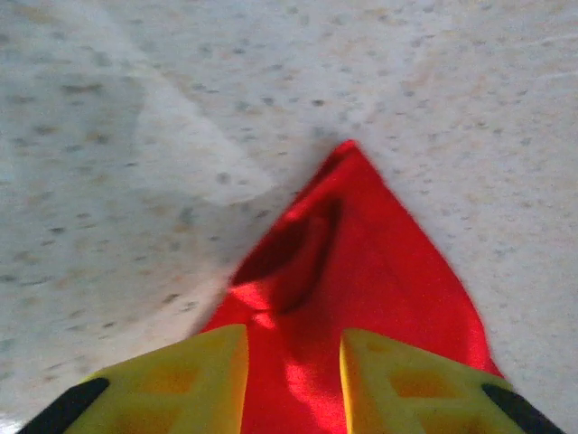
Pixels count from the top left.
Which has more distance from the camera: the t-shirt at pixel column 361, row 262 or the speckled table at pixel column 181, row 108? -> the t-shirt
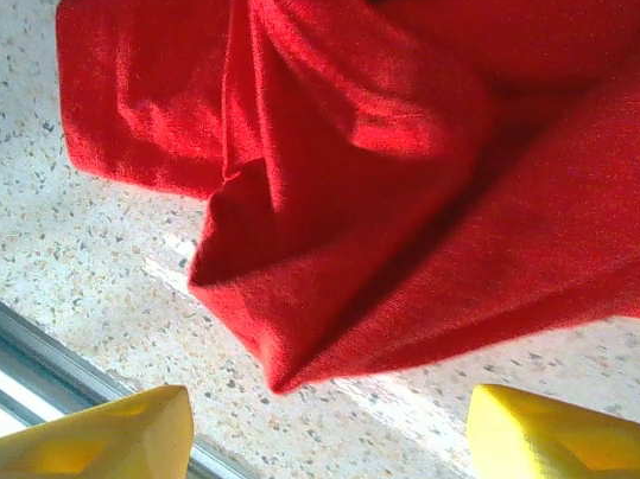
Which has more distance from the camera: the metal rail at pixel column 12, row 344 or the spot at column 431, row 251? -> the metal rail at pixel column 12, row 344
